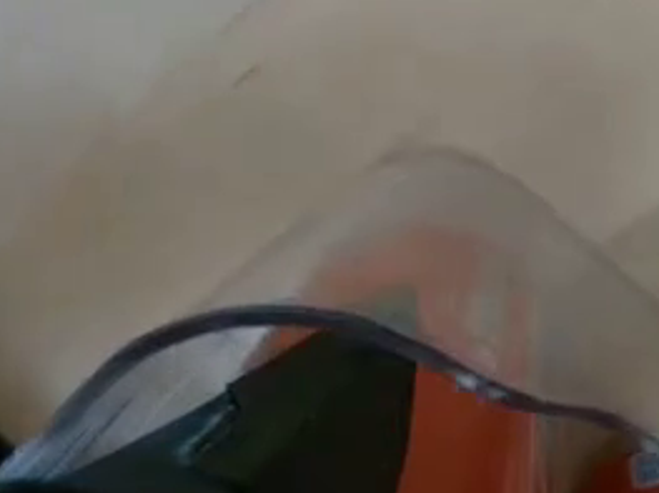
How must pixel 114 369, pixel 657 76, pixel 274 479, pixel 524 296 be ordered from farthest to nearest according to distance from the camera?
pixel 114 369 → pixel 524 296 → pixel 657 76 → pixel 274 479

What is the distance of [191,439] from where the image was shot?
0.07 m

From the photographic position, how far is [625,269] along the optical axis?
19.6cm

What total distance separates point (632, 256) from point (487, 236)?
0.04 metres

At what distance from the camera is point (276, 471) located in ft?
0.22

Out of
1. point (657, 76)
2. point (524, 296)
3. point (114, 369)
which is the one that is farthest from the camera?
point (114, 369)

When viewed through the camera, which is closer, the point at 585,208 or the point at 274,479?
the point at 274,479

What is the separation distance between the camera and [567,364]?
0.21 meters

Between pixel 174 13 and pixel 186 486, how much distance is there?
15.8 cm

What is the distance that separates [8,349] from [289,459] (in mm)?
198

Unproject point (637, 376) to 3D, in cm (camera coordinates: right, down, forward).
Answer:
(8.0, 3.5, 20.4)

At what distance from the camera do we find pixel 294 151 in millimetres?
206

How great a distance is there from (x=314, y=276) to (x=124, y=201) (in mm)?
52

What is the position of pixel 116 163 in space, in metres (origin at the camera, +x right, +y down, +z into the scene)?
(-0.052, -0.021, 0.219)

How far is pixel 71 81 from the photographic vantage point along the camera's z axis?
8.40 inches

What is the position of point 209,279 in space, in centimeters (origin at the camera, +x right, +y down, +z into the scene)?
(-3.0, 0.8, 22.5)

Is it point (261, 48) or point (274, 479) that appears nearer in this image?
point (274, 479)

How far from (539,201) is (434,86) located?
3.8 cm

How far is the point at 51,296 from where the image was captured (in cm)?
23.8

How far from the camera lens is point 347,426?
8.1 centimetres

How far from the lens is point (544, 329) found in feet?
0.67

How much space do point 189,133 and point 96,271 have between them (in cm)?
4.8
